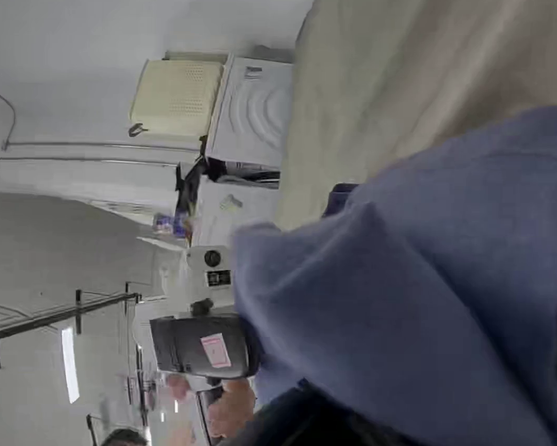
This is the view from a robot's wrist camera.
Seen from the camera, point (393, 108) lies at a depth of 13.4 cm.
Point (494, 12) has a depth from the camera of 5.8 cm.
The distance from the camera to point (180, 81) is 144.7 cm.
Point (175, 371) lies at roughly 17.0 cm from the camera.
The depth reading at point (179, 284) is 23.4 cm.
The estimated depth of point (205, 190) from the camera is 123.3 cm.
